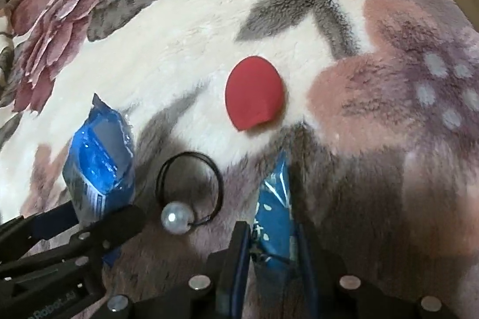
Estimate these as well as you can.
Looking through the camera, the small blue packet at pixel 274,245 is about 11.2 cm away.
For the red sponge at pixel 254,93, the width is 3.9 cm.
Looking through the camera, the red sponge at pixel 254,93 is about 16.0 cm away.
